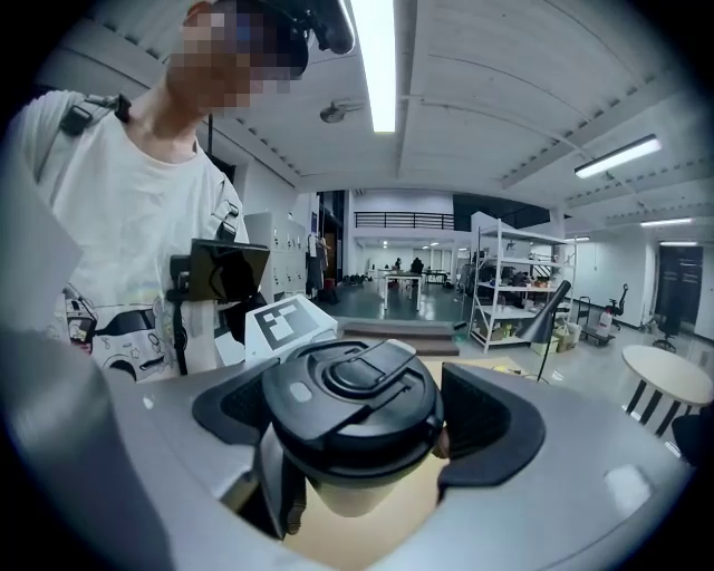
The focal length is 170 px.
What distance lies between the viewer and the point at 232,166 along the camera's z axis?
1.671m

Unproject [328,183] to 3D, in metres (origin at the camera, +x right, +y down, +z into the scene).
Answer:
(-0.595, -1.778, 2.727)

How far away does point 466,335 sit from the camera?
8.631 feet

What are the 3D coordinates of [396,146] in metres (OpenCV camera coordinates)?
(0.457, -1.780, 1.822)

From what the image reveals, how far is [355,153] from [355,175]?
1.850ft

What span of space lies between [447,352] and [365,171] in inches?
123.26

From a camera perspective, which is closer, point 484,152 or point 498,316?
point 484,152

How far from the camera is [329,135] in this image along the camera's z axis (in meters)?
1.634

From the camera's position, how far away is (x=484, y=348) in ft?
6.818

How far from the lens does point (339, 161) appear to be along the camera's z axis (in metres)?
2.227

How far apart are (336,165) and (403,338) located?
296.7 centimetres

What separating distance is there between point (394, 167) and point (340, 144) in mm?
979

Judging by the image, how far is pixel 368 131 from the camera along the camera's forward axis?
1.550 metres

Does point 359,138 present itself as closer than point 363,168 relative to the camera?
Yes

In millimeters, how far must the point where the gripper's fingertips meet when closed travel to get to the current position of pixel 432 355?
2482

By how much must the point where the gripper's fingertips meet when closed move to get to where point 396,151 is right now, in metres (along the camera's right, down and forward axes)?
(0.481, -1.841, 1.811)

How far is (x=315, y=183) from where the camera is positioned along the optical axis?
9.049ft

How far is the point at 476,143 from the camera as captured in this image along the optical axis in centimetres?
146.2

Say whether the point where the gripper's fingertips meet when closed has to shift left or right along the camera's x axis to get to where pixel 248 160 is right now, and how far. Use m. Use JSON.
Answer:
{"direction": "left", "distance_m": 1.469}

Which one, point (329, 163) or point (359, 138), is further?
point (329, 163)

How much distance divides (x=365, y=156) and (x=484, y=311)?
296.8 centimetres

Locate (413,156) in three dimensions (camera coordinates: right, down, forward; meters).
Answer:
(0.735, -1.791, 2.006)

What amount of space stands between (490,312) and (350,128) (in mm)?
3117

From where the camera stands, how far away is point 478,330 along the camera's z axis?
8.161 feet

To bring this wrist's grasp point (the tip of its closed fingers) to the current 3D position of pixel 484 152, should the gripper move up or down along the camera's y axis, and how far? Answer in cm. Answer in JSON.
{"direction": "up", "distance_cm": 177.7}
